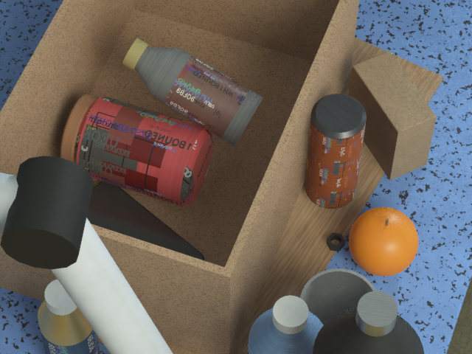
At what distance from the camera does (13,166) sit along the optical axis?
4.602 feet

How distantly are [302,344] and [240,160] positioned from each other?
12.90 inches

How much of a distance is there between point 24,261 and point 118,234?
0.878 feet

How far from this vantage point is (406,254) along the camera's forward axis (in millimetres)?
1410

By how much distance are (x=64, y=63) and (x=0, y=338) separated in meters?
0.28

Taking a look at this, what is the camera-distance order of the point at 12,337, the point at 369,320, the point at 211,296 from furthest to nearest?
1. the point at 12,337
2. the point at 211,296
3. the point at 369,320

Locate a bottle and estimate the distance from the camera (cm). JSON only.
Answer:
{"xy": [194, 89], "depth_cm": 142.1}

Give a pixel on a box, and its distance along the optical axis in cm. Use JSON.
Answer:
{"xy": [392, 115], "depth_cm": 144.9}

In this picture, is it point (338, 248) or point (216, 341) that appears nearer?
point (216, 341)

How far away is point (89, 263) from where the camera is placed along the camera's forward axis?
103.8cm

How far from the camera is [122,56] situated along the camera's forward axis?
1.59 m

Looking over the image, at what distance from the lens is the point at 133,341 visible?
3.691 feet

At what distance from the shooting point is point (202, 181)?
1.49 m

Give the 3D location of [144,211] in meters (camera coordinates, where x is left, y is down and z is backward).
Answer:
(0.093, 0.035, -1.476)

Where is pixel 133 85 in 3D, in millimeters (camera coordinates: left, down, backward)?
(110, -99, -1573)

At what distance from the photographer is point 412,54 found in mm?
1604

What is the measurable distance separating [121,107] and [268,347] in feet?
1.10

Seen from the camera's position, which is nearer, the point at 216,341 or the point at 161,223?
the point at 216,341

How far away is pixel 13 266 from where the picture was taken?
139.0 cm
